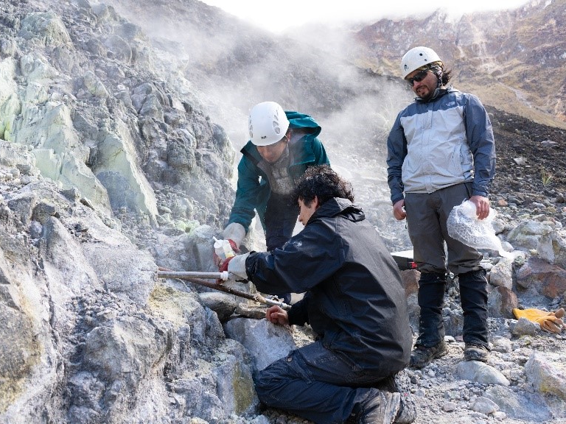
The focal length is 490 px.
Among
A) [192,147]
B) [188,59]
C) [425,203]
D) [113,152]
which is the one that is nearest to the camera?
[425,203]

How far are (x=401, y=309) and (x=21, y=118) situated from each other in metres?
3.64

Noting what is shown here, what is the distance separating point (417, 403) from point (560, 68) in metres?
23.6

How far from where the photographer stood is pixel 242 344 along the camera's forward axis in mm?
3100

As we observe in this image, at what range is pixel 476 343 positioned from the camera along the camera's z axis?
3.46 meters

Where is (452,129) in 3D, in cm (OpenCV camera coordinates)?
(121, -59, 346)

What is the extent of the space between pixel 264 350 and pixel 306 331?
22.3 inches

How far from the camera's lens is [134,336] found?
232cm

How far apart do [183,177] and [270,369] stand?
9.40 feet

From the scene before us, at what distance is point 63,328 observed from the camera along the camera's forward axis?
7.35ft

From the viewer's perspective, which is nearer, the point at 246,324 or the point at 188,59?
the point at 246,324

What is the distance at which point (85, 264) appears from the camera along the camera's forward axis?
2.62m

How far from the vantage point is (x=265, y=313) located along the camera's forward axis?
10.7ft

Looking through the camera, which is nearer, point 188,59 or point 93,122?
point 93,122

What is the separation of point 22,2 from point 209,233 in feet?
14.6

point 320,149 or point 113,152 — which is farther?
point 113,152

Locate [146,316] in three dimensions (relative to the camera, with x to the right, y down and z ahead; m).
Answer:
(-0.70, 0.54, 2.48)

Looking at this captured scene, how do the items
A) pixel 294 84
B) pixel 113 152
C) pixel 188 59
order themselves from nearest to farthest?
pixel 113 152 < pixel 188 59 < pixel 294 84

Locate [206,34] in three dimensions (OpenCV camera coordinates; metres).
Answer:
(-2.38, -5.55, 15.14)

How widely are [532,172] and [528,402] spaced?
25.8 ft

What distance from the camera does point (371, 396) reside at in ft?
8.38

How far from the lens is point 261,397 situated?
2.74m

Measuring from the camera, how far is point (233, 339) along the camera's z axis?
10.2 ft
